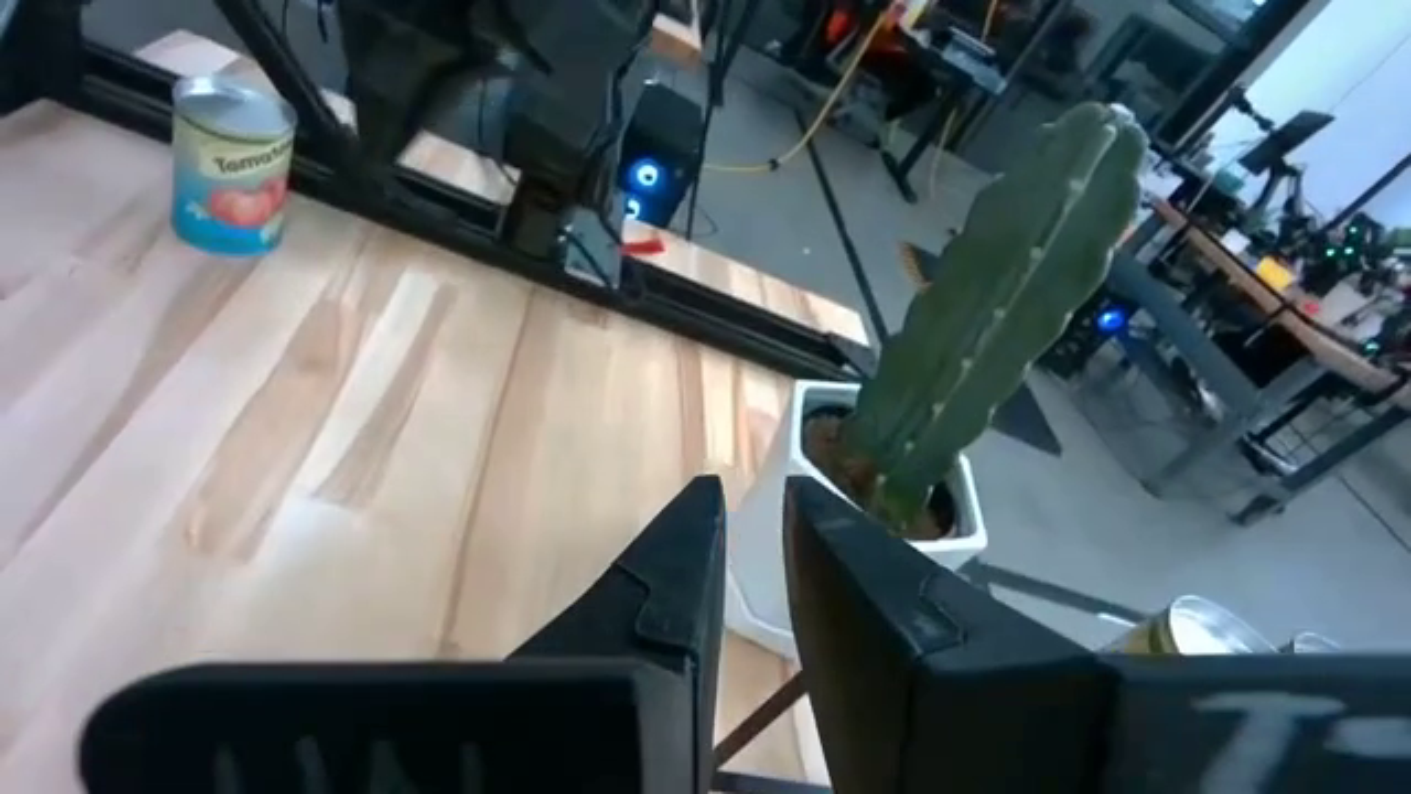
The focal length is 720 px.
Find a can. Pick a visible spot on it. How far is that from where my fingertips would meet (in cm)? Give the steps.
Where the fingertips would meet: pixel (771, 517), depth ≈ 10.9 cm
Can: pixel (232, 122), depth ≈ 45.1 cm
Forward = object depth − fingertip depth = 45.1 − 10.9 = 34.2 cm
Right of the fingertips ≈ -30.8 cm
Down from the fingertips ≈ -19.1 cm
Distance = √(forward² + right² + down²) = √(34.2² + (-30.8)² + (-19.1)²) = 49.8 cm
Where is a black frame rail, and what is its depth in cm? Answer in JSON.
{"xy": [60, 67], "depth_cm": 51.4}
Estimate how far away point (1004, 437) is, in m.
2.926
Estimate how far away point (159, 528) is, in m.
0.347
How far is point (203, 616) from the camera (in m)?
0.328
